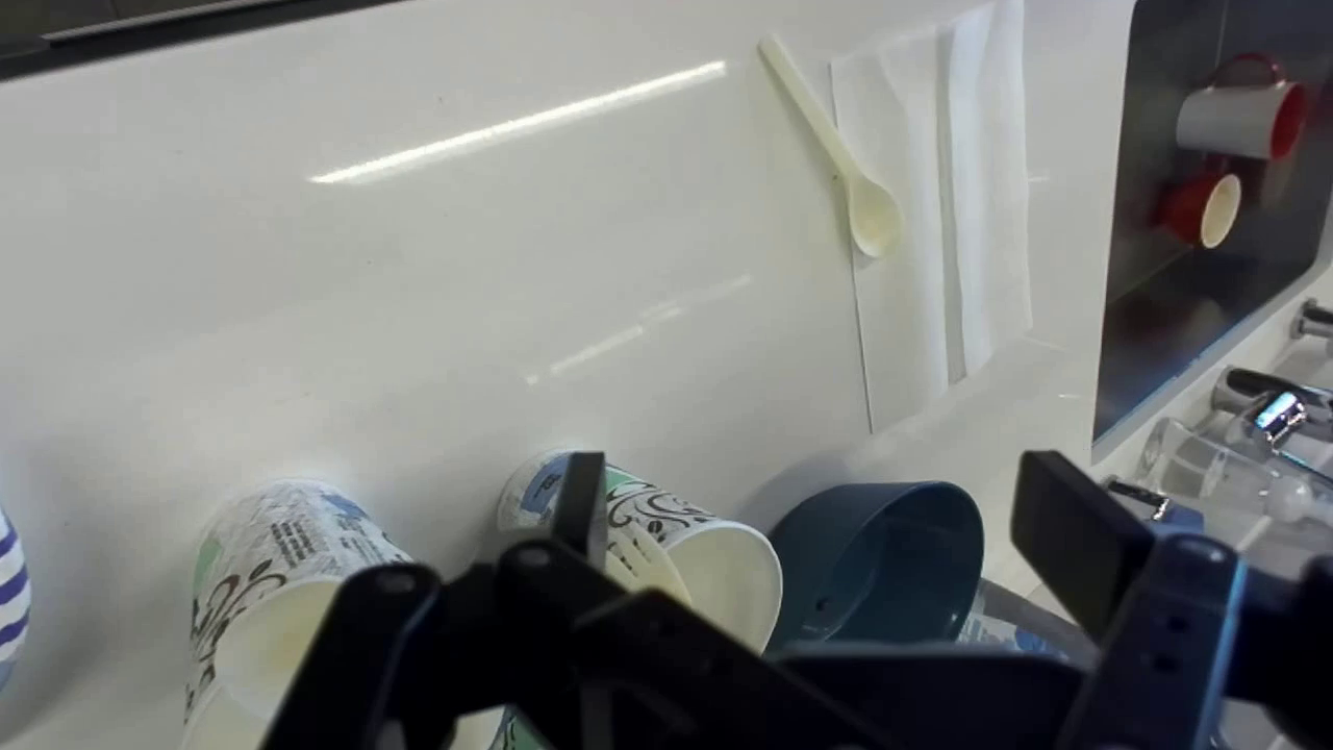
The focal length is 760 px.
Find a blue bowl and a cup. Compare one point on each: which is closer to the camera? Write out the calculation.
Blue bowl: pixel (881, 543), depth ≈ 53.0 cm
Cup: pixel (1201, 204), depth ≈ 95.3 cm
Compare the depths: 53.0 < 95.3
Answer: blue bowl
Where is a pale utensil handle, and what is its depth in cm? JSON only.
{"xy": [771, 48], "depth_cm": 36.3}
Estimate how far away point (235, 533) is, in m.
0.257
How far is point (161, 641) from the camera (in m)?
0.283
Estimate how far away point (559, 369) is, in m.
0.348
